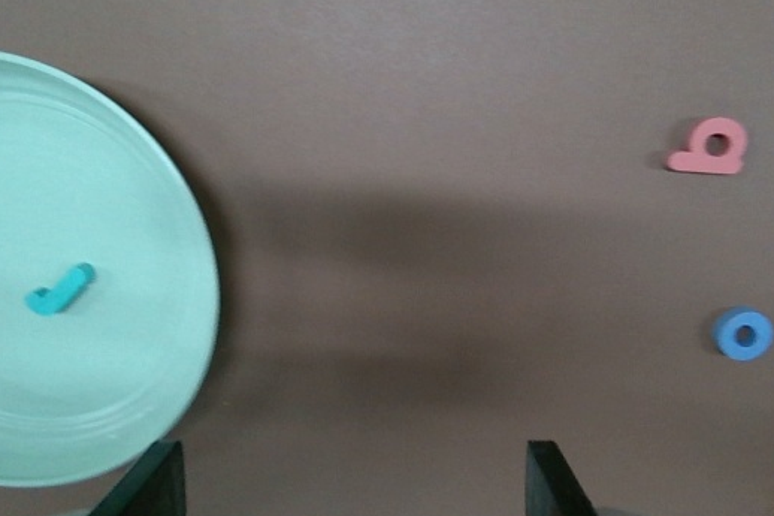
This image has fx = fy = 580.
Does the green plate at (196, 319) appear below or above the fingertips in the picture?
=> Above.
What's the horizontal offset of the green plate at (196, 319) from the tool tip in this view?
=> Left 0.078 metres.
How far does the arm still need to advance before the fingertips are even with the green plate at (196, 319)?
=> 0.096 metres.
